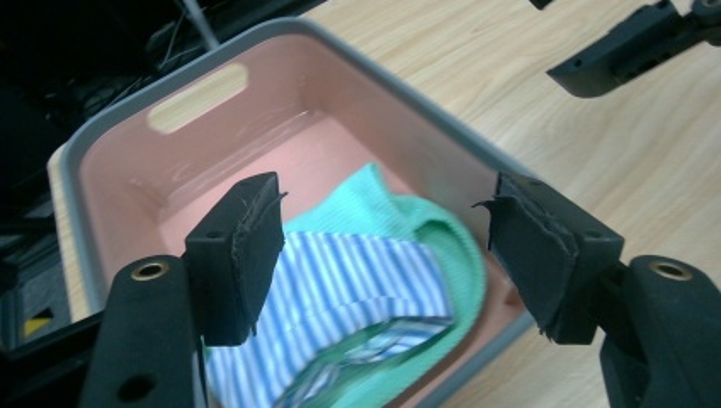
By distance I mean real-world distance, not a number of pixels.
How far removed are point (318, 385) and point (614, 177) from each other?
0.770ft

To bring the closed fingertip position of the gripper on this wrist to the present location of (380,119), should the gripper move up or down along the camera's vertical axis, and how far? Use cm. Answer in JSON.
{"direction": "up", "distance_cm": 6.4}

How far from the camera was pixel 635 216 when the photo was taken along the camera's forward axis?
23.4cm

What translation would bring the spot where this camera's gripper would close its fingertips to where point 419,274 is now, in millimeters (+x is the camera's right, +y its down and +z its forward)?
(24, 35, 101)

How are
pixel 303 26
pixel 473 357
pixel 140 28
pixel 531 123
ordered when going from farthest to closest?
1. pixel 140 28
2. pixel 531 123
3. pixel 303 26
4. pixel 473 357

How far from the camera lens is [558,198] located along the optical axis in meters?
0.088

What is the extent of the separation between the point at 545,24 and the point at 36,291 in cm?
143.6

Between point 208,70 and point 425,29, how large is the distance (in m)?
0.230

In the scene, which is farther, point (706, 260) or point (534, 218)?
point (706, 260)

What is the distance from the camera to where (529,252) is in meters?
0.087

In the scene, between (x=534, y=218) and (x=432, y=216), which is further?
(x=432, y=216)

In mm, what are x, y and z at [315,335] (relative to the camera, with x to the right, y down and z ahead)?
(-22, 68, 189)

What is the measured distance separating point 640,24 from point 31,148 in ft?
5.176

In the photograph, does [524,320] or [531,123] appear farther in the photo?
[531,123]

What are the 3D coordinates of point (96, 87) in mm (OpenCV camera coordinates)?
(-1219, -537, 1693)

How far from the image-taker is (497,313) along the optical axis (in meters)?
0.214

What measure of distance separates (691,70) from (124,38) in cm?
159.6

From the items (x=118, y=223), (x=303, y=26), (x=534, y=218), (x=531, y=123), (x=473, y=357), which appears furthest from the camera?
(x=531, y=123)

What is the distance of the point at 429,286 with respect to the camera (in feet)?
0.679

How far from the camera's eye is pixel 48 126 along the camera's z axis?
1202mm

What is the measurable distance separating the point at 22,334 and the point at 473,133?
136.3cm

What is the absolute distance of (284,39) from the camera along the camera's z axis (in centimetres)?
28.3

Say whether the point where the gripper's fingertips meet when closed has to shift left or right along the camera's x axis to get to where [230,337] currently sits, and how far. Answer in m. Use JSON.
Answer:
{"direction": "left", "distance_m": 0.039}

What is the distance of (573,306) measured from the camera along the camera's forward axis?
0.076m

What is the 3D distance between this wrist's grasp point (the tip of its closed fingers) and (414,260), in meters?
0.111

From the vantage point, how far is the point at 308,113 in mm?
334

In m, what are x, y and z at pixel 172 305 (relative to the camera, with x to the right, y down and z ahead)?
(-0.032, 0.017, 0.062)
